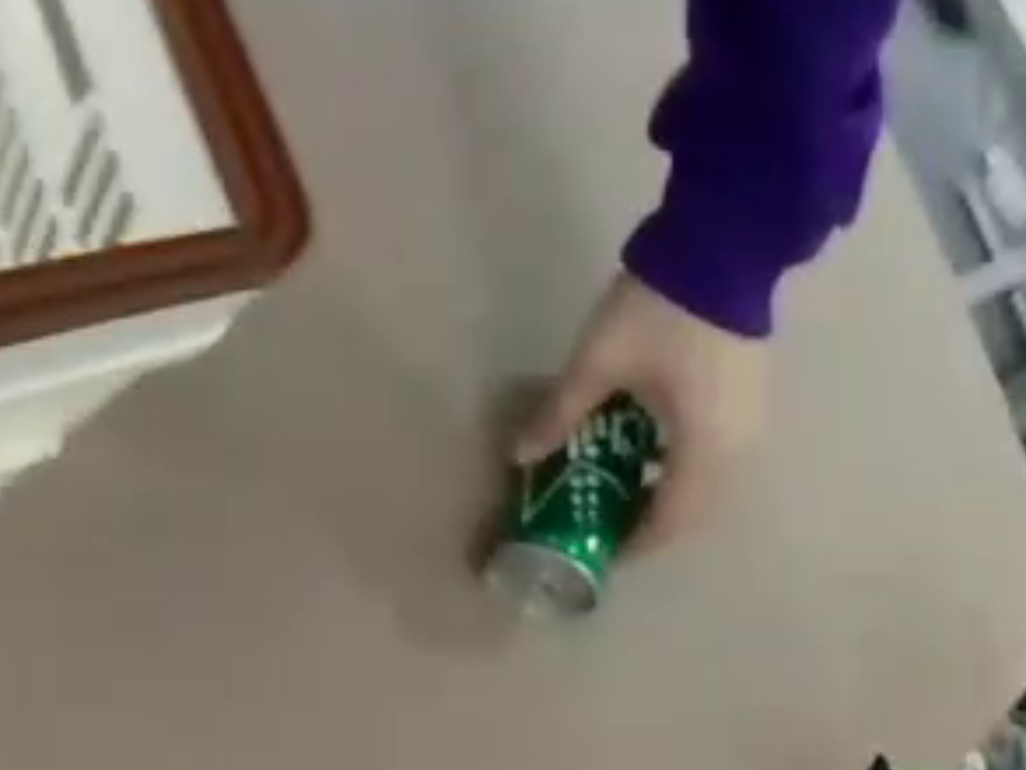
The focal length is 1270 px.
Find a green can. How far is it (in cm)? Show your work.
Pixel: (576, 502)
Edge pixels: (521, 604), (628, 399)
Apparent size = √((628 − 521)² + (604 − 399)²) = 231 px
Real size ≈ 9.8 cm
Distance = focal length × real size ÷ apparent size = 1270 × 9.8 ÷ 231 = 53.9 cm
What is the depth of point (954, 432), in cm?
86.4
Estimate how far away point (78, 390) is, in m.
0.295
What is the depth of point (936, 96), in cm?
336.6
